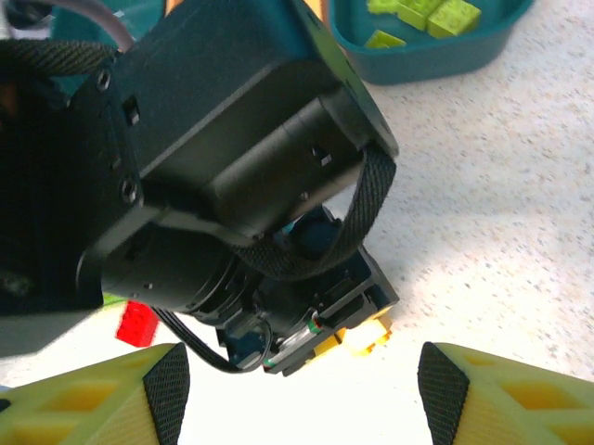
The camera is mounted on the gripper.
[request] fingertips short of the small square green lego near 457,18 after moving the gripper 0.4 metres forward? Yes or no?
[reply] No.
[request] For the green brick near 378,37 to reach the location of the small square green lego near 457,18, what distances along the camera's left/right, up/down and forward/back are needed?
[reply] Right: 0.067 metres, then up: 0.007 metres, then back: 0.021 metres.
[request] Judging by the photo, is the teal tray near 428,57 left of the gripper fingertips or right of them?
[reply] Right.
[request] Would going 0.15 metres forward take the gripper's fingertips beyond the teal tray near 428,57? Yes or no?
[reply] No.
